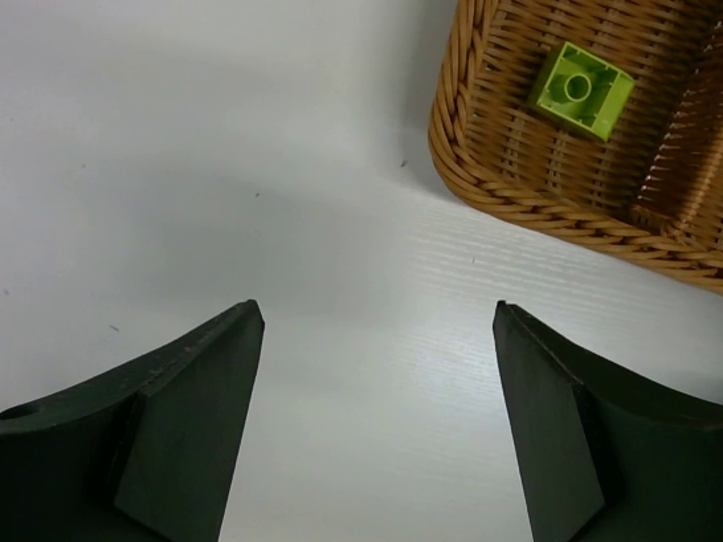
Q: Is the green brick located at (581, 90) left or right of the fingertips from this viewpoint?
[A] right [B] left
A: [A]
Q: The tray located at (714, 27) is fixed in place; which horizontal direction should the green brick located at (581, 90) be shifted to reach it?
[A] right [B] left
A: [A]
